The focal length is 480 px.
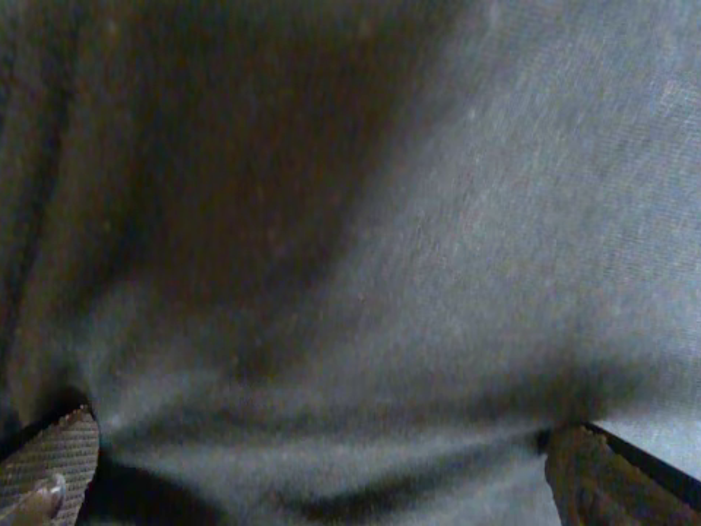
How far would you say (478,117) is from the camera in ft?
0.24

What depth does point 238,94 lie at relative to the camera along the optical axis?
2.84 inches

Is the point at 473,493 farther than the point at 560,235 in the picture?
Yes

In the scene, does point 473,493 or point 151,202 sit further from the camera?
point 473,493

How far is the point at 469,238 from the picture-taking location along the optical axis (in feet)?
0.27

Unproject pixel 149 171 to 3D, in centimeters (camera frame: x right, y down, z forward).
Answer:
(-3.3, -1.5, 7.6)

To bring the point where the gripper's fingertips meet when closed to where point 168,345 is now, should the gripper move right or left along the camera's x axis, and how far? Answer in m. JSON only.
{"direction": "left", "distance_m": 0.028}

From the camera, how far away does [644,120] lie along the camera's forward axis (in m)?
0.08

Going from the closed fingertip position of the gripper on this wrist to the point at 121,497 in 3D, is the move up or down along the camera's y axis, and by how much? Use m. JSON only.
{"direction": "down", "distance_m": 0.018}

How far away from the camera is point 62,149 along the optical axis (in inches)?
2.98

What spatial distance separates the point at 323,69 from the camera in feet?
0.23

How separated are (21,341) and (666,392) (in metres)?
0.12

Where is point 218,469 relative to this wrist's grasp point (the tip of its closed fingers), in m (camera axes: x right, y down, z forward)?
(-0.022, 0.010, 0.004)

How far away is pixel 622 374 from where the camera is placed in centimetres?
9.3

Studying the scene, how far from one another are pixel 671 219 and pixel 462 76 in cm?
4.4

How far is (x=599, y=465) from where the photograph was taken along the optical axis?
8.1 cm

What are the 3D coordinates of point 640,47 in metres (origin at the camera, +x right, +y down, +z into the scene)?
(0.042, -0.032, 0.072)

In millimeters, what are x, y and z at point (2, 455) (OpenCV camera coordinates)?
(-52, 28, 67)

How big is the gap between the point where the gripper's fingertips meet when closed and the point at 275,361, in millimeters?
18

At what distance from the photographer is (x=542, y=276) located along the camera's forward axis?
8.6 centimetres

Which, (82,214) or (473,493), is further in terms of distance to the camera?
(473,493)

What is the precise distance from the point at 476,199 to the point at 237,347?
50 millimetres

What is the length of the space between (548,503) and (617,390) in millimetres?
31

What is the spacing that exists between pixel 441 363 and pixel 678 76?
0.06 metres

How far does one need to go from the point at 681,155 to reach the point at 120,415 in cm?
11.0
